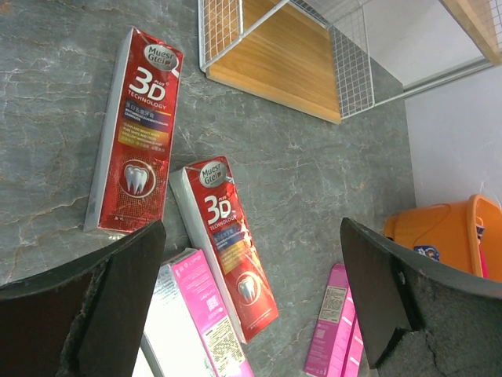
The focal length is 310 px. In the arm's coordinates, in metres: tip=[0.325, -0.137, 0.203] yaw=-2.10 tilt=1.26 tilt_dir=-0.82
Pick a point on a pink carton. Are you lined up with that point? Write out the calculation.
Pink carton: at (325, 361)
Going straight down, the gripper lands at: (119, 250)
Gap right in the image ~ 0.278 m
Gap up in the image ~ -0.137 m
Image right, in the arm's axes = (cos(yaw), sin(yaw)) = (cos(-2.10), sin(-2.10)) = (-0.505, -0.863)
Image up, in the arm's axes = (-sin(yaw), cos(yaw)) = (0.863, -0.505)
Move = gap right * image right + gap up * image up = 0.278 * (-0.505, -0.863) + (-0.137) * (0.863, -0.505) = (-0.259, -0.171) m
Target = tip + move = (0.325, -0.137) + (-0.259, -0.171) = (0.066, -0.308) m
Distance to move = sqrt((-0.259)**2 + (-0.171)**2) = 0.310 m
Lined up (within 0.02 m)? 0.310 >= 0.02, so no
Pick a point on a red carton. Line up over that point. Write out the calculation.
Red carton: at (129, 182)
Going straight down, the gripper lands at: (119, 250)
Gap right in the image ~ -0.010 m (as if seen from straight overhead; perspective puts the point's pixel right of the landing spot)
Gap up in the image ~ 0.055 m
Image right, in the arm's axes = (cos(yaw), sin(yaw)) = (cos(-2.10), sin(-2.10)) = (-0.505, -0.863)
Image up, in the arm's axes = (-sin(yaw), cos(yaw)) = (0.863, -0.505)
Move = gap right * image right + gap up * image up = -0.010 * (-0.505, -0.863) + 0.055 * (0.863, -0.505) = (0.053, -0.019) m
Target = tip + move = (0.325, -0.137) + (0.053, -0.019) = (0.378, -0.156) m
Distance to move = sqrt(0.053**2 + (-0.019)**2) = 0.056 m
Lined up before the move (within 0.02 m)? 0.056 >= 0.02, so no
